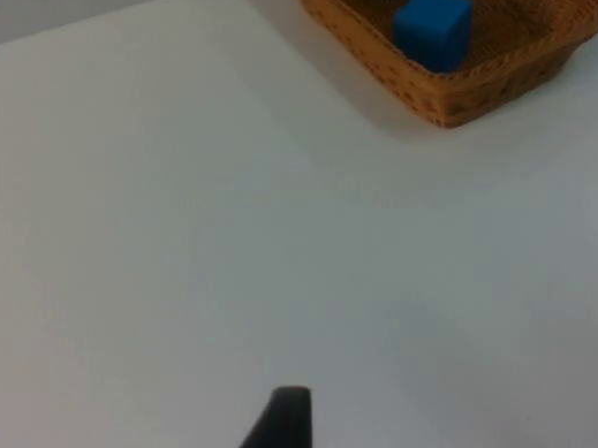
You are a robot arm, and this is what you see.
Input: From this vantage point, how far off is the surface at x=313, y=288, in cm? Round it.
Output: The camera is 48 cm from the surface at x=313, y=288.
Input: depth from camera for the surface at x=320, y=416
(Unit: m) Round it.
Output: Maybe 0.42 m.
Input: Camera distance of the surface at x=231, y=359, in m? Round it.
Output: Around 0.45 m.
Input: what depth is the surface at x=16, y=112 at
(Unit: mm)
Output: Its depth is about 634 mm.
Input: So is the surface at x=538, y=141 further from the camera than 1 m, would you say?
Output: No
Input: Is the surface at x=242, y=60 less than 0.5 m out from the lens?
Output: No
